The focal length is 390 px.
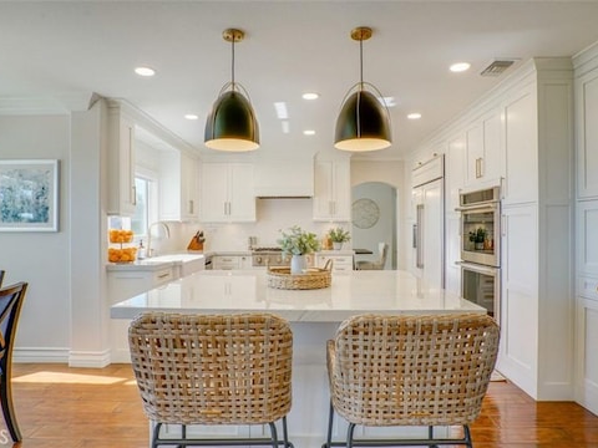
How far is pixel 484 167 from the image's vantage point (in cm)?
345

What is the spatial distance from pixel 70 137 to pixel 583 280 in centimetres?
426

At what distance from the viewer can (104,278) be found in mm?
3500

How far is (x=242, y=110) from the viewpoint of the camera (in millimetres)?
2121

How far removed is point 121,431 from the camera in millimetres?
2359

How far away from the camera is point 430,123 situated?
4327 mm

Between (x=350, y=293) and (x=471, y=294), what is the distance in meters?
2.14

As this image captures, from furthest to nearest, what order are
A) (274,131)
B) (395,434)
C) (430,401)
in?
1. (274,131)
2. (395,434)
3. (430,401)

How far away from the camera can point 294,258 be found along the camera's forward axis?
2.28 m

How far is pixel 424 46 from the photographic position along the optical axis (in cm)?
246

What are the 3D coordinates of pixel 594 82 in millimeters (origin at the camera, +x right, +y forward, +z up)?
(1919, 2498, 917)

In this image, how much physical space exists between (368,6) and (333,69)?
0.79 m

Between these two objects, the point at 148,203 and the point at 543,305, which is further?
the point at 148,203

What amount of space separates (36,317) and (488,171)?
4.31 metres

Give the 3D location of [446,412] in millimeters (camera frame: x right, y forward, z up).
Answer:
(514, 1345, -658)

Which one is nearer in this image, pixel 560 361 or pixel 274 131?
pixel 560 361

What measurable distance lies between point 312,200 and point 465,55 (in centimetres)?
385

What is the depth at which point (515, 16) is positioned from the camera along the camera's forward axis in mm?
2121

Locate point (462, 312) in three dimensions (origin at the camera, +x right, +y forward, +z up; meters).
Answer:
(0.67, 1.59, -0.37)

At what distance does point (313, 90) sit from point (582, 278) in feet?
7.96

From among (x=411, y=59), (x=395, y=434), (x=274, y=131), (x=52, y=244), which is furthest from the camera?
(x=274, y=131)

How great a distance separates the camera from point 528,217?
2796mm

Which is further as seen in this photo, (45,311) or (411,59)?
(45,311)
